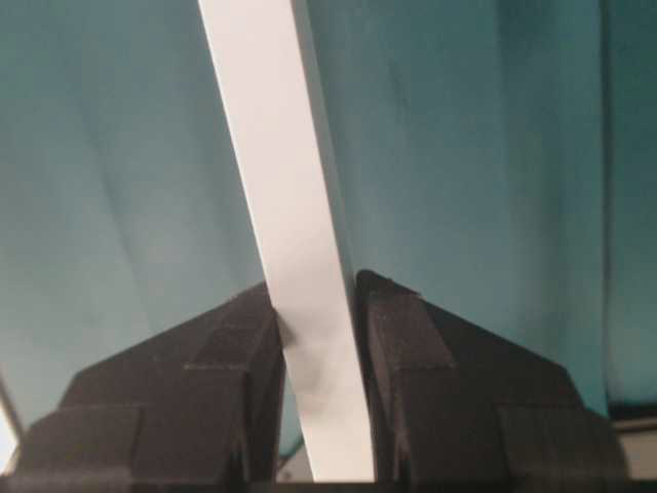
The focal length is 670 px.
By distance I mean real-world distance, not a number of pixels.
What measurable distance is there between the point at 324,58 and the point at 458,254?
15.9 cm

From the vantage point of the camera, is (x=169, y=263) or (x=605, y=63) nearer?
(x=605, y=63)

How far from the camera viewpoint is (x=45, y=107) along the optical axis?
0.43m

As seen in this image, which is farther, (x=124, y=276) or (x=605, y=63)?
(x=124, y=276)

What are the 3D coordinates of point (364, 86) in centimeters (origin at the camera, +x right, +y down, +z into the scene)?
(2.5, -10.5, 41.3)

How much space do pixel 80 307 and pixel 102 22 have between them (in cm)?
20.7

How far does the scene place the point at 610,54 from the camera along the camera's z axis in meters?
0.39

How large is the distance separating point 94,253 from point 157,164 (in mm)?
84

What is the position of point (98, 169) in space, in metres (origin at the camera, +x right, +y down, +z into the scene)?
(-0.152, -0.058, 0.448)

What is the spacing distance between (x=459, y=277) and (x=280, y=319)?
35.1 centimetres

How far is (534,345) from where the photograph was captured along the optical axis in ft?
1.59

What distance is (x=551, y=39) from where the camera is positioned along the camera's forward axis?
15.49 inches

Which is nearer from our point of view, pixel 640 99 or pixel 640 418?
pixel 640 99

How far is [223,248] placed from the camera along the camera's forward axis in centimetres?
46.7

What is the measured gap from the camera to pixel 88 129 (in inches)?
17.18

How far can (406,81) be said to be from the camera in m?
0.41

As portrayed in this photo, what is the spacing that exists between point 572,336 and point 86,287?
353 mm

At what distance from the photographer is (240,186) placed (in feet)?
1.46

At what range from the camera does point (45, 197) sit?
45.9 centimetres

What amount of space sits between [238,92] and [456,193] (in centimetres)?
33.9

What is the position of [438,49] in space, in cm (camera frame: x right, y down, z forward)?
(6.9, -12.4, 40.1)
